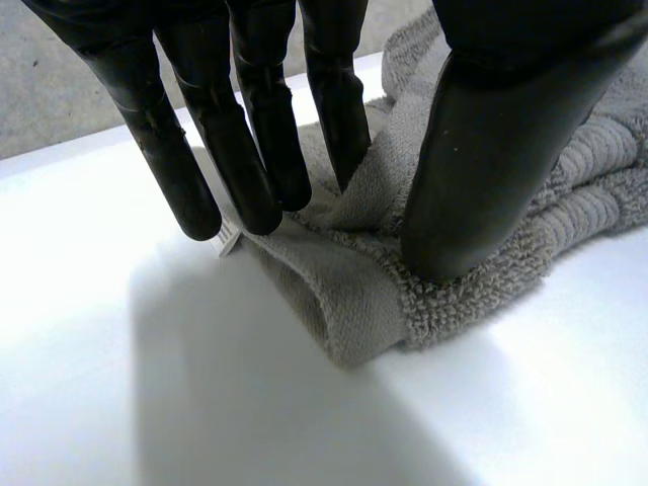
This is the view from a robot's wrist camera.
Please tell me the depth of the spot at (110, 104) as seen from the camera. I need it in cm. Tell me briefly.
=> About 56.1cm.
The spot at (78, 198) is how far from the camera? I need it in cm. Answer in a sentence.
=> It's roughly 34.5cm from the lens.
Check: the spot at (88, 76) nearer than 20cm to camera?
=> No.
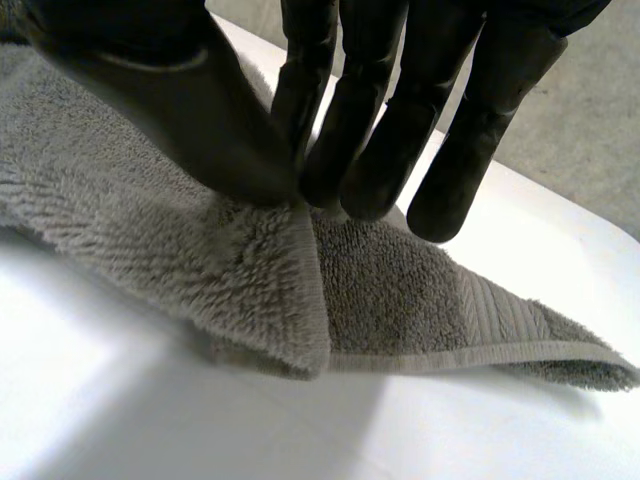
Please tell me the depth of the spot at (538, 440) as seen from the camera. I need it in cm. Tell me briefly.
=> About 18.1cm.
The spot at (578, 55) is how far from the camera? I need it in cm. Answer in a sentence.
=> It's roughly 50.0cm from the lens.
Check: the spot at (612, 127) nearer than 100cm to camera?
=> Yes.
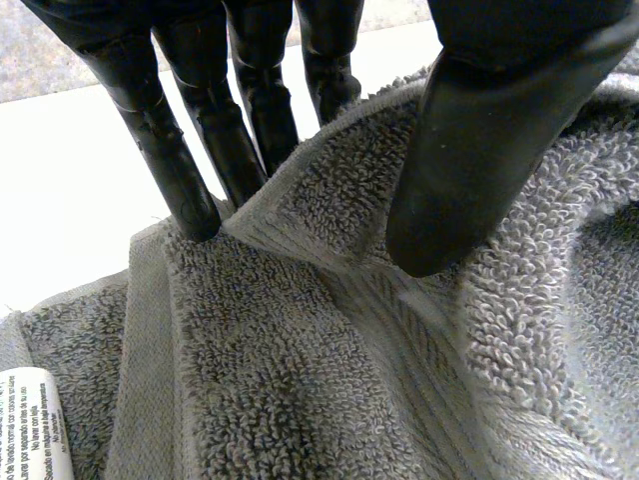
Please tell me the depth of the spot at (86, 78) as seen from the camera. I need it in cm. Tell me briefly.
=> About 53.5cm.
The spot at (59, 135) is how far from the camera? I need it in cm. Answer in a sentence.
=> It's roughly 39.4cm from the lens.
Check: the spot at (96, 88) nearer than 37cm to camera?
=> No.
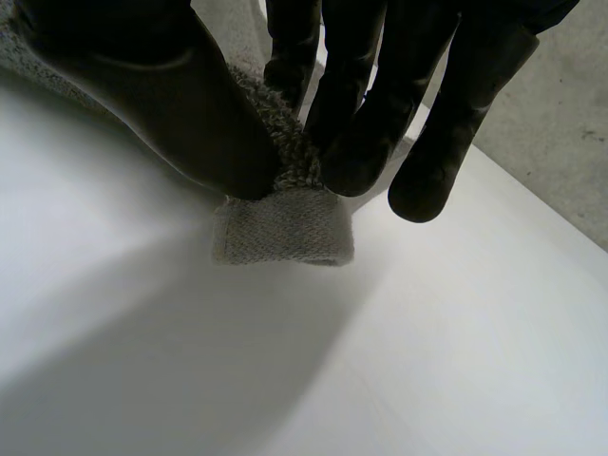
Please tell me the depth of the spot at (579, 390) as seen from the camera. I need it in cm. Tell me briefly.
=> About 24.3cm.
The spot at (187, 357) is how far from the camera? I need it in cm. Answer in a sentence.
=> It's roughly 13.5cm from the lens.
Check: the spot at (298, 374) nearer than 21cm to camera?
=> Yes.
